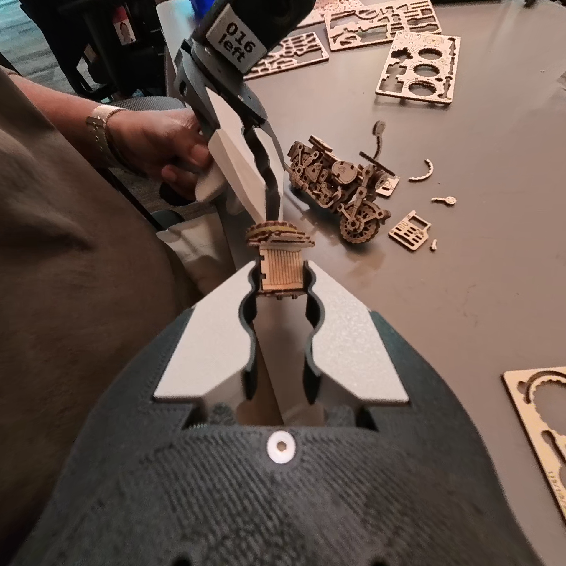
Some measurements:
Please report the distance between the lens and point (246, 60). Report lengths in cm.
20 cm
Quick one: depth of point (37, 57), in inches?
84 in
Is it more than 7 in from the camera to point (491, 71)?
Yes
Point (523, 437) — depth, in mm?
150 mm
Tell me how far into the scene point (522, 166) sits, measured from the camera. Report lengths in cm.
24 cm
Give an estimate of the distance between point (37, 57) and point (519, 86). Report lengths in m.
3.59 m
